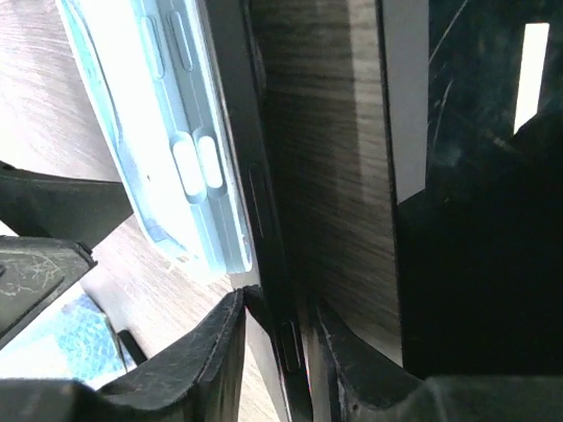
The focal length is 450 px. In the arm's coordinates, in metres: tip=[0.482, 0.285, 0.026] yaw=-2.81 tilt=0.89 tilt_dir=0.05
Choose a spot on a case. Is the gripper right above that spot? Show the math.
Case: at (174, 157)
Where the gripper would land: (276, 303)
Gap right in the image ≈ -0.051 m
Gap up in the image ≈ 0.034 m
Image right, in the arm's axes = (cos(yaw), sin(yaw)) = (cos(-2.81), sin(-2.81)) = (-0.946, -0.326)
Image up, in the arm's axes = (-sin(yaw), cos(yaw)) = (0.326, -0.946)
Move = gap right × image right + gap up × image up = -0.051 × (-0.946, -0.326) + 0.034 × (0.326, -0.946) = (0.059, -0.016) m
Target = tip + move = (0.482, 0.285) + (0.059, -0.016) = (0.541, 0.269) m
Length of the move = √(0.059² + (-0.016)²) = 0.061 m
Lined up (within 0.02 m)? 0.061 ≥ 0.02, so no
